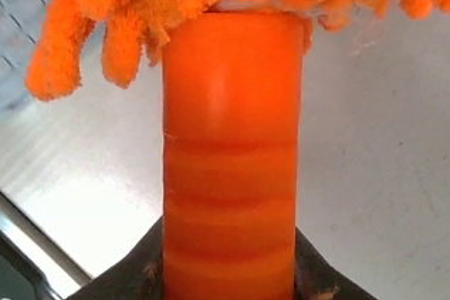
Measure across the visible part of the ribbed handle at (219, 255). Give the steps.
Physical span ≈ 2.2 cm
Opposite edges: (163, 255), (293, 255)
Apparent span = 293 - 163 = 130 px
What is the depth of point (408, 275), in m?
0.243
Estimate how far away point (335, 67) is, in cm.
23.9
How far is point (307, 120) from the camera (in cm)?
23.9
